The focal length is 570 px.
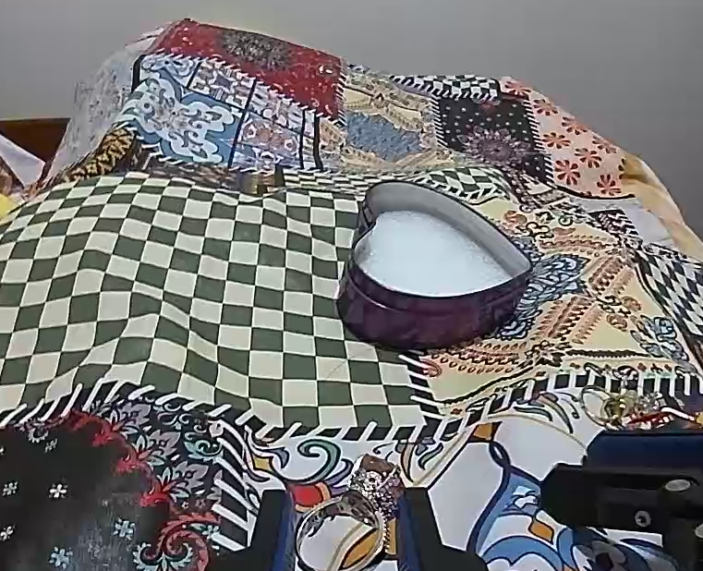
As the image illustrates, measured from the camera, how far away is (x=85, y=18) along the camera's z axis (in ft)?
4.099

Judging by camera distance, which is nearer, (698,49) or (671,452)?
(671,452)

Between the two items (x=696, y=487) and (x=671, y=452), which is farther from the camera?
(x=671, y=452)

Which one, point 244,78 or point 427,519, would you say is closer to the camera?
point 427,519

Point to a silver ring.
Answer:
(345, 543)

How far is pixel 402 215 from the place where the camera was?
1.100 ft

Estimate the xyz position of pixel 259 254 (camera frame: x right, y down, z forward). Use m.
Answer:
(-0.049, -0.017, 0.301)

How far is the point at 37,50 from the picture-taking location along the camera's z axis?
1263 millimetres

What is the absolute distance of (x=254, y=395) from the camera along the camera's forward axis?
0.763ft

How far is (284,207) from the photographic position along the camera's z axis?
340mm

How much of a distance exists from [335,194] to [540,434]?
0.222m

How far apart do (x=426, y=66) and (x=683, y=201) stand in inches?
43.22

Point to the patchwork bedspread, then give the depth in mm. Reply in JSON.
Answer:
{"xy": [126, 287], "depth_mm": 247}

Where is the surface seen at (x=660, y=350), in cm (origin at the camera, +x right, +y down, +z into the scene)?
(16.5, 3.0, 27.1)

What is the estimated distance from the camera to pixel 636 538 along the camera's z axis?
15.2 cm

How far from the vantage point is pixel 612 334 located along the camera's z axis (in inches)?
10.30

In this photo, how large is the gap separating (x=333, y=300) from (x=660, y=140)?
1.808 metres

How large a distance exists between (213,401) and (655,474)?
160 millimetres

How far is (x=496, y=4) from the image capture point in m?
1.388
